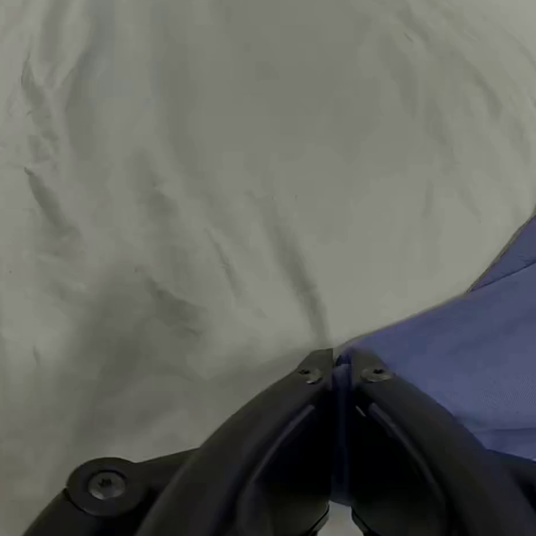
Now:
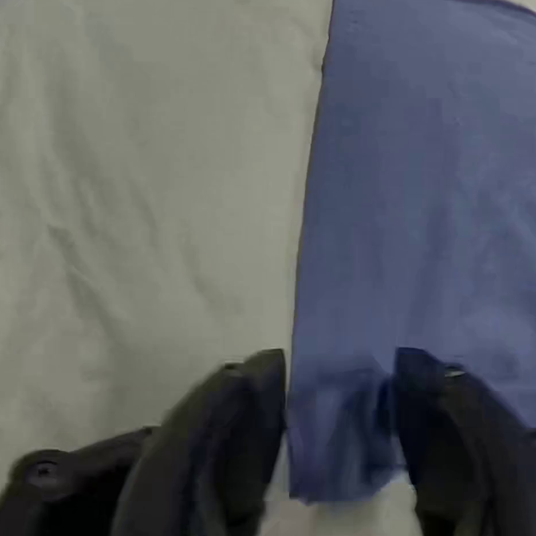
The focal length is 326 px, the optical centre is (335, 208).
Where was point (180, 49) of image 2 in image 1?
[339, 60]
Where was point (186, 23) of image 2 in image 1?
[342, 23]
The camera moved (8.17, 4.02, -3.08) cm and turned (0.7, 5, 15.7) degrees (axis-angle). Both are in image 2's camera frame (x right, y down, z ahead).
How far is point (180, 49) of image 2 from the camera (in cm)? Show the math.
Match in image 1: (339, 60)
Lens distortion: too large to triangulate
Estimated depth ~ 21.2 cm
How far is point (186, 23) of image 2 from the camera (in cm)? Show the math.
Match in image 1: (342, 23)
Lens distortion: too large to triangulate
Estimated depth ~ 23.4 cm
